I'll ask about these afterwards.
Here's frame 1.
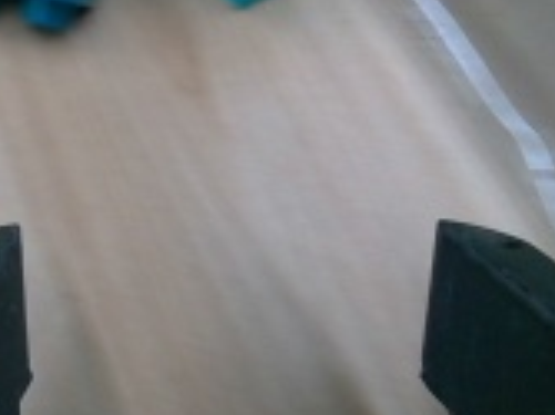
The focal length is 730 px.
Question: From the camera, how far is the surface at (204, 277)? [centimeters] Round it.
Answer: 12 cm

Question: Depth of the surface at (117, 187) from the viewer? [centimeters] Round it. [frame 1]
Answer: 13 cm

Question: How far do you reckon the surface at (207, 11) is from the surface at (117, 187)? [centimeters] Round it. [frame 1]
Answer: 5 cm

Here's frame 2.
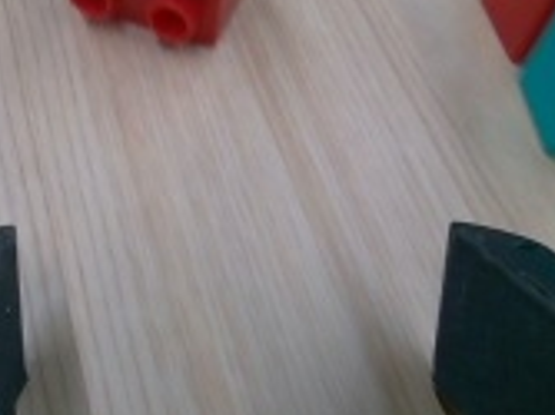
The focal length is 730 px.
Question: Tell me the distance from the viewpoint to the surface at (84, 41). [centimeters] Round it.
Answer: 14 cm

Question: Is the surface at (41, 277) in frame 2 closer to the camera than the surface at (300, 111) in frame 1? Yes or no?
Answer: yes

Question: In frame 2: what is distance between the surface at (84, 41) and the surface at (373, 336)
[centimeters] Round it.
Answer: 8 cm

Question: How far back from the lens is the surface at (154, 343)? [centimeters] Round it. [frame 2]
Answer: 11 cm

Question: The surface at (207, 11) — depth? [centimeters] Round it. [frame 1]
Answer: 15 cm

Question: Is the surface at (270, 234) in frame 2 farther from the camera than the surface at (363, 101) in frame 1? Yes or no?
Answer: no

